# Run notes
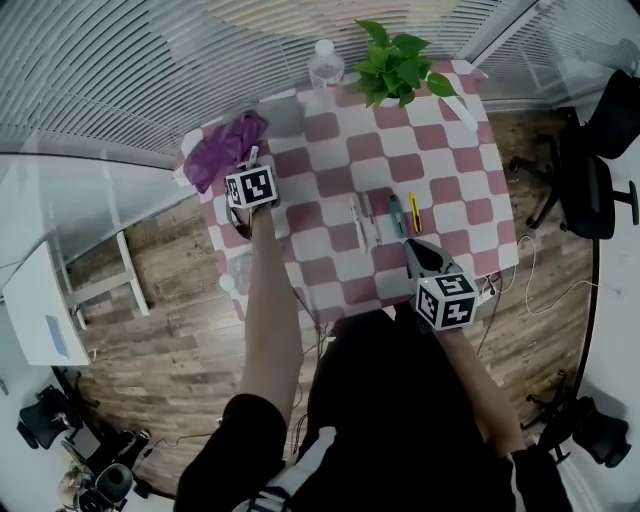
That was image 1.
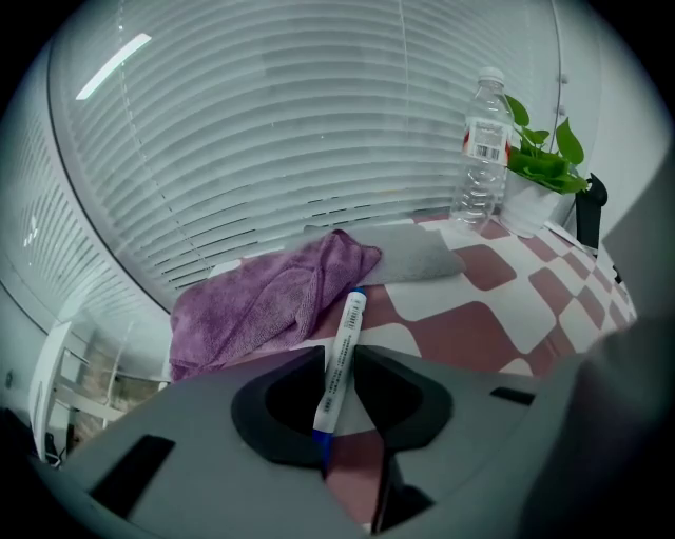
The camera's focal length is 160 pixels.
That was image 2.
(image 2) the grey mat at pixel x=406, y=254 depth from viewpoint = 17.3 cm.
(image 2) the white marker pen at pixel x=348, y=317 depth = 12.1 cm.
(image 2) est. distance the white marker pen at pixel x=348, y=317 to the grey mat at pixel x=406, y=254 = 10.3 cm.
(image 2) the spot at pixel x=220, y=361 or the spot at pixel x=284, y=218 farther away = The spot at pixel x=284, y=218.
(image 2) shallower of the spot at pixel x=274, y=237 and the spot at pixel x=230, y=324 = The spot at pixel x=230, y=324.
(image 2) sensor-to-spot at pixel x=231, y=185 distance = 17.6 cm.
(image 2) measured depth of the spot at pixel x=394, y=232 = 20.6 cm.
